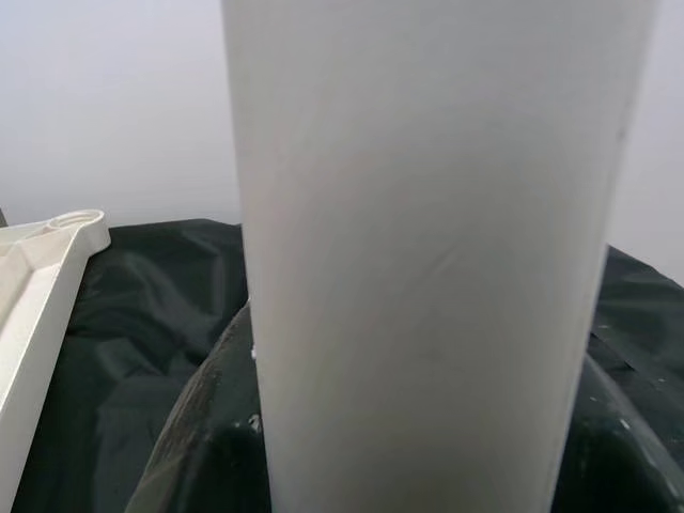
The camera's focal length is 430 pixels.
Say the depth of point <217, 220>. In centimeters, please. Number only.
59.1
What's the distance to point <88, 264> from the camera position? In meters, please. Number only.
0.457
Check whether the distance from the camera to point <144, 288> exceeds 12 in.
yes
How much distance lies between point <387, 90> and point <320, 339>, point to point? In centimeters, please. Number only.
3.2
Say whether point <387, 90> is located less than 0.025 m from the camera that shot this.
no
